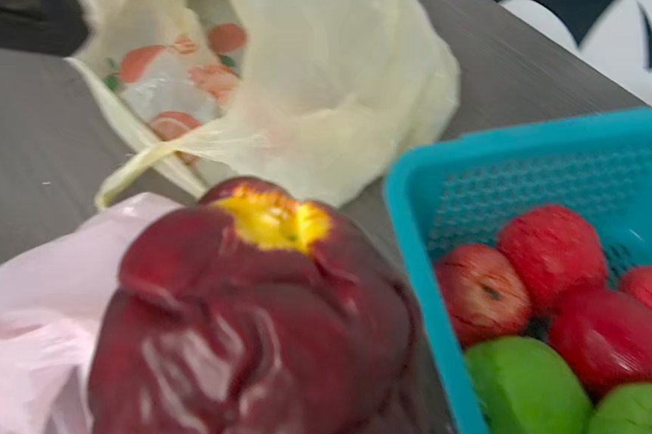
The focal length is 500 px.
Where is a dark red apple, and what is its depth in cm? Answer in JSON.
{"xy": [251, 358], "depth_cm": 6.3}
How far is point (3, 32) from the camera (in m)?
0.171
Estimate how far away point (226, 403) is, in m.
0.061
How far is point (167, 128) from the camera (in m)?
0.439
